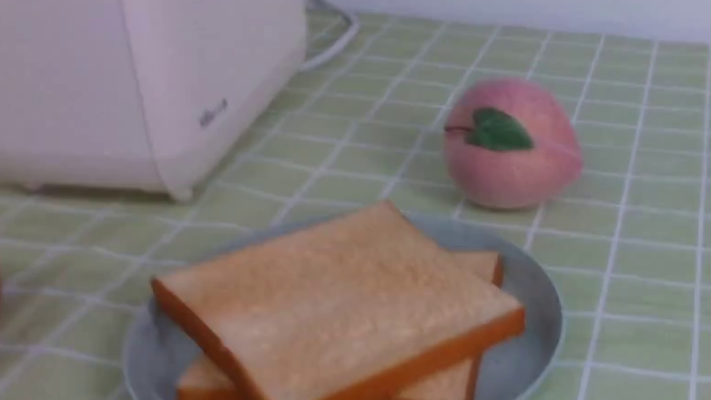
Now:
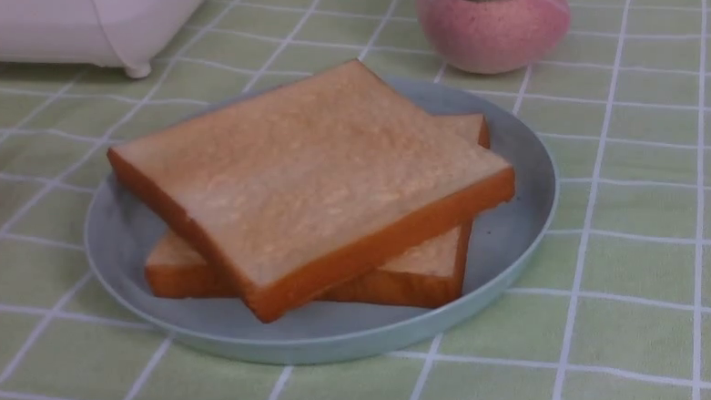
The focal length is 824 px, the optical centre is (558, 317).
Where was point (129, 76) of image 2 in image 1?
[172, 201]
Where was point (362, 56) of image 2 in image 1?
[390, 189]
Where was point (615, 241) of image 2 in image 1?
[614, 374]
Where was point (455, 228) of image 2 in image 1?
[467, 360]
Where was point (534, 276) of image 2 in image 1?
out of view
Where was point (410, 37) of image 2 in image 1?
[432, 172]
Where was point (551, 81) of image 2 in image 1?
[560, 218]
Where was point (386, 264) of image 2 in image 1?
[401, 393]
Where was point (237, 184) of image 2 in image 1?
[268, 312]
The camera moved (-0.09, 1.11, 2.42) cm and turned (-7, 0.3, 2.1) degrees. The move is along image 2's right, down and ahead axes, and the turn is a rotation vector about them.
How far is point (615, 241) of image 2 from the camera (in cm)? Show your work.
In image 1: (614, 374)
Lens distortion: small
With the camera's turn undone = (614, 374) rotated by (7, -0.3, -2.1) degrees = (610, 271)
Shift in y = 271 - 241 = 30 px
Pixels from centre = 271 - 317 = -46 px
Depth = (focal length * move down - pixels from centre * move ahead) / shift = (824 * 1.11 - (-46) * 2.42) / 30 = (914.64 - (-111.32)) / 30 = 1025.96 / 30 = 34.2 cm
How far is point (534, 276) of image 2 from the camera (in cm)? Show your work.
In image 1: out of view, so can't triangulate
Estimated depth ≈ 32.8 cm
